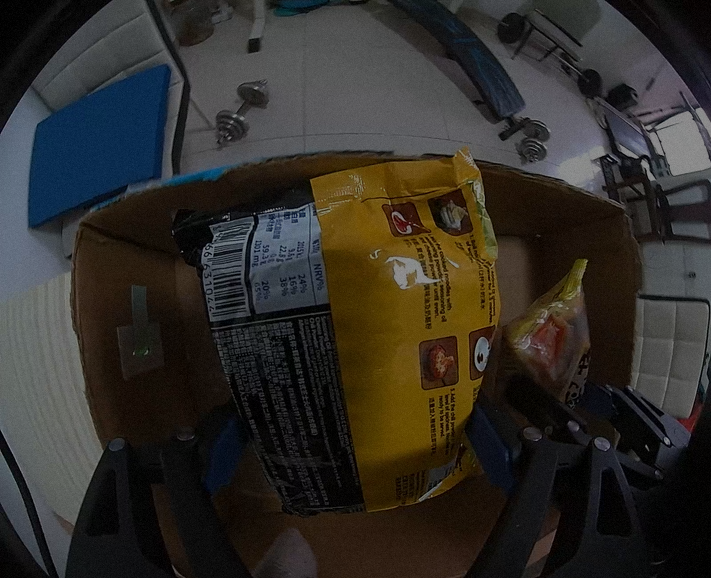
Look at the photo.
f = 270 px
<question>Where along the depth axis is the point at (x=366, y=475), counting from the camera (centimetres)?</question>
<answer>8.6 cm</answer>
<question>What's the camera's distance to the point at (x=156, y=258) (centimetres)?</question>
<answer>13.9 cm</answer>
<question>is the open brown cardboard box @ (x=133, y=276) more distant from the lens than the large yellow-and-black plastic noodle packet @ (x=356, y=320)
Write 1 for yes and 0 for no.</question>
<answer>1</answer>
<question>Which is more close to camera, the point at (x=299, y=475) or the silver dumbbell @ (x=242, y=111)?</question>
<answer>the point at (x=299, y=475)</answer>
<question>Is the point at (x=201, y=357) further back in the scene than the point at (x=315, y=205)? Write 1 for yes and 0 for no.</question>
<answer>1</answer>
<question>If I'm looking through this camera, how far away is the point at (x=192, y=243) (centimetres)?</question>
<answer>7.8 cm</answer>
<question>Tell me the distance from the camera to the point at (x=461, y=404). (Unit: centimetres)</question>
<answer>8.5 cm</answer>
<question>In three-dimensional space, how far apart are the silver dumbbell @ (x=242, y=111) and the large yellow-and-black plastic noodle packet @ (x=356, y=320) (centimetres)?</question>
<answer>113.6 cm</answer>
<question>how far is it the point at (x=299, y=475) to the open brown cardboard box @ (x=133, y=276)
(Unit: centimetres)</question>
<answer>13.5 cm</answer>
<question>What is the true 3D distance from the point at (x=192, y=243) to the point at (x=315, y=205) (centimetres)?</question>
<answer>4.3 cm</answer>
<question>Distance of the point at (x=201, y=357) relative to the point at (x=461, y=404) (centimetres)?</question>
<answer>17.6 cm</answer>
